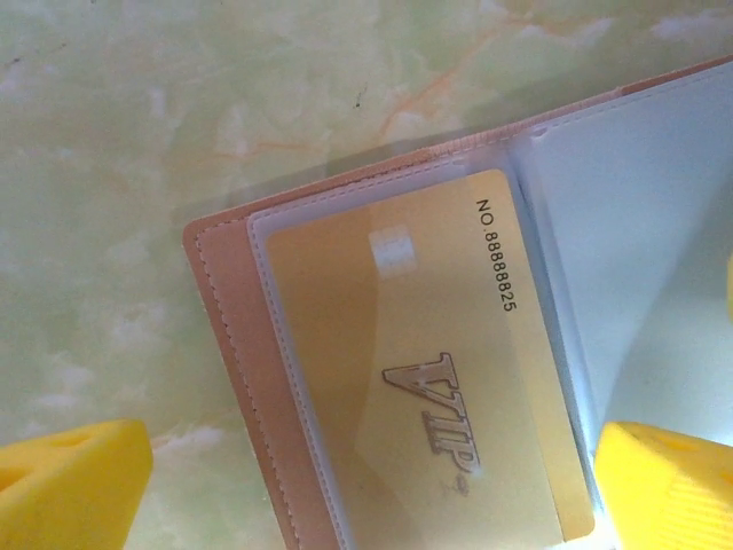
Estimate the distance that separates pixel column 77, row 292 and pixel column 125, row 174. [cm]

Around 3.1 cm, point to point.

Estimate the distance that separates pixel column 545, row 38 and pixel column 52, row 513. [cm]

Around 13.2 cm, point to point.

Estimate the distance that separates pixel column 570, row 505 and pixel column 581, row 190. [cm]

Around 7.3 cm, point to point.

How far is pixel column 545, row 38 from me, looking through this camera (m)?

The depth is 0.104 m.

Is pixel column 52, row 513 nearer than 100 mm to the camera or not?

Yes

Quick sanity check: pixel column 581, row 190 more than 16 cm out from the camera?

No

